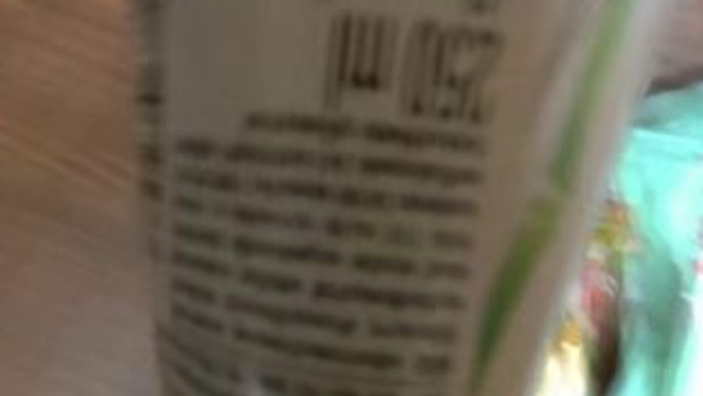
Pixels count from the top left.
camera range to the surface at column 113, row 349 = 26.0 centimeters
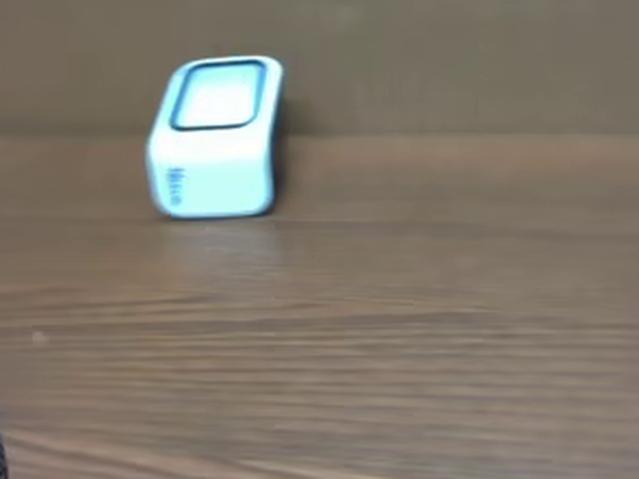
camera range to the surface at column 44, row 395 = 38.8 centimeters
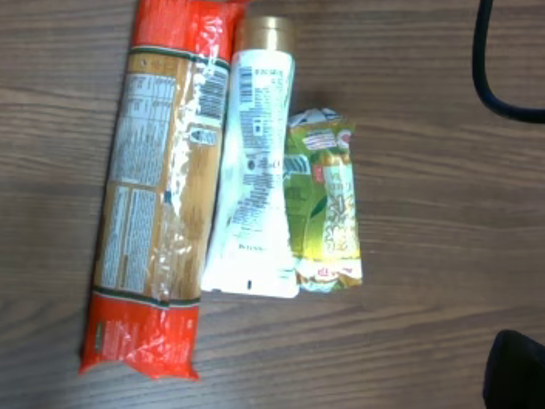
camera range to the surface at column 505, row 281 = 49.1 centimeters
